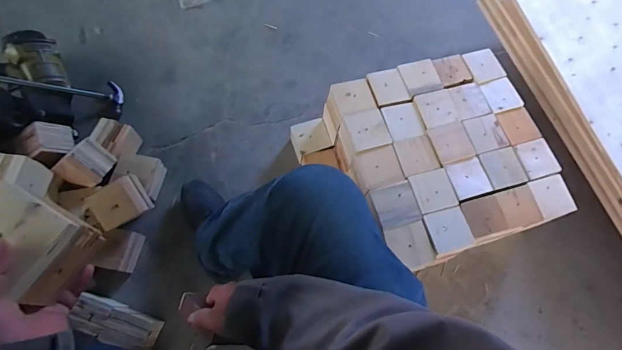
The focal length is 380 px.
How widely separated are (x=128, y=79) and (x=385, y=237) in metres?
0.885

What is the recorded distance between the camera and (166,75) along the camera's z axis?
1.168 meters

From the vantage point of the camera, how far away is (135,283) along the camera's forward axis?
962mm

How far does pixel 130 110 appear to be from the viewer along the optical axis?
1106mm

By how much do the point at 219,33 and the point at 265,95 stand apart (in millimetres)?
286

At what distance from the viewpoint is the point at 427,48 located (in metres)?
1.245

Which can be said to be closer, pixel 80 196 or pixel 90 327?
pixel 90 327

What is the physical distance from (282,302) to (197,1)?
114.6cm

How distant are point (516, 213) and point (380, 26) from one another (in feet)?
2.598

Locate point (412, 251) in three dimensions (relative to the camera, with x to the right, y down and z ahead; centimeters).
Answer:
(21.1, 15.8, 76.3)

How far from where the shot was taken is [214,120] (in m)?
1.114

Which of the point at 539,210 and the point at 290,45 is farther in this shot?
the point at 290,45

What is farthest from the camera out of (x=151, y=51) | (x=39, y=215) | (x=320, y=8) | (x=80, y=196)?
(x=320, y=8)

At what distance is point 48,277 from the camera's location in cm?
40.4

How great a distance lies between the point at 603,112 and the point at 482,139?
0.415 m

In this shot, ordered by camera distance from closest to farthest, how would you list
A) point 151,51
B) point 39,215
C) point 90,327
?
point 39,215, point 90,327, point 151,51

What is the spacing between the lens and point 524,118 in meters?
0.905

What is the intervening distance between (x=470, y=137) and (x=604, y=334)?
0.680 meters

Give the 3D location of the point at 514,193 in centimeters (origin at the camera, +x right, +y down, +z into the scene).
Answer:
(46.9, 4.3, 83.2)

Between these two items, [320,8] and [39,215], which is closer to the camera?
[39,215]

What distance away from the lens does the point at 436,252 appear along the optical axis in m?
0.765

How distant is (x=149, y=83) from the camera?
1.134 metres

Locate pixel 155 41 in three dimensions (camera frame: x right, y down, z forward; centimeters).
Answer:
(-47.7, -41.3, 120.2)
